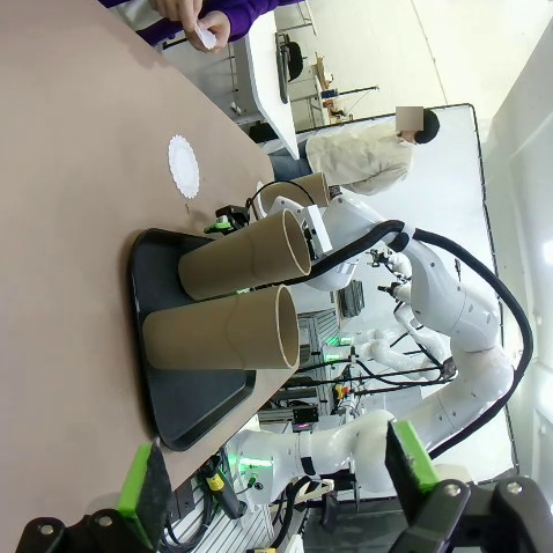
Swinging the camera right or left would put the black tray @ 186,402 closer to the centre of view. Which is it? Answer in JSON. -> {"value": "left"}
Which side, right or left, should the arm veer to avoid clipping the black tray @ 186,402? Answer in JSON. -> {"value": "right"}
